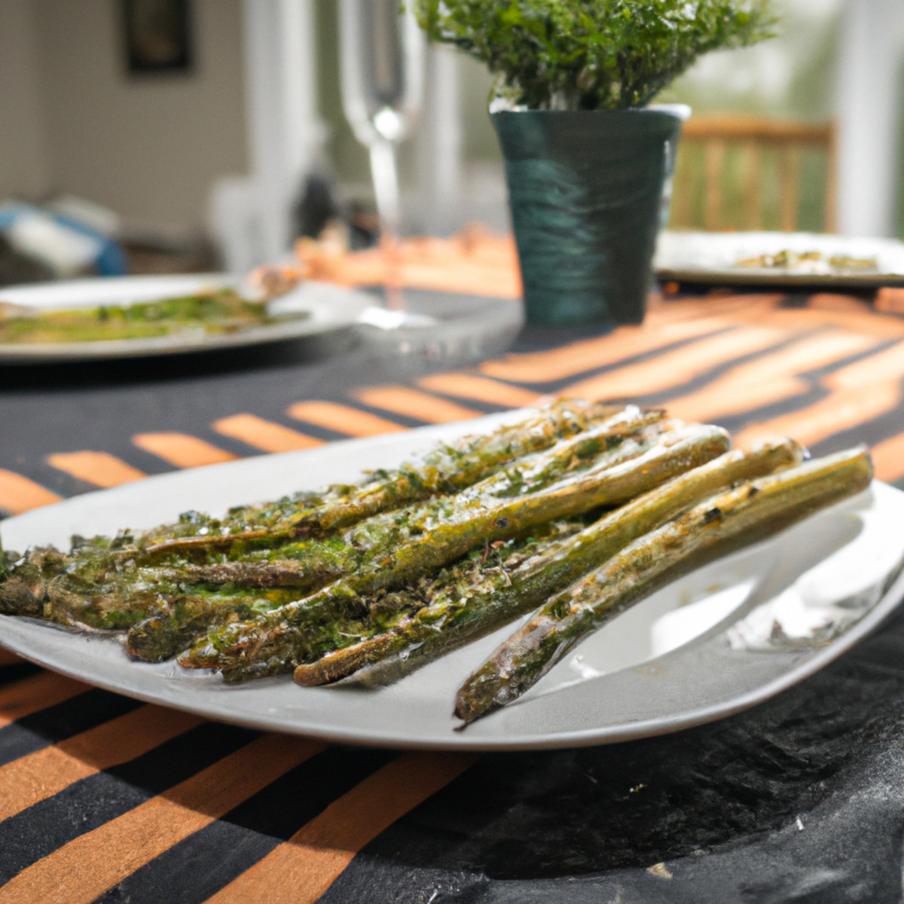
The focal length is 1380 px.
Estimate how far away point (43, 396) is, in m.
0.621
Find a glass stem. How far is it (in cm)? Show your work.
Position in the image: (387, 218)
Edge pixels: (381, 138), (394, 310)
Apparent size = √((394 − 381)² + (310 − 138)²) = 172 px
Real size ≈ 9.9 cm
Distance from the camera = focal length × real size / apparent size = 1380 × 9.9 / 172 = 79.4 cm
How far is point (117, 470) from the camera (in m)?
0.565
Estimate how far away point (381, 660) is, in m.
0.424
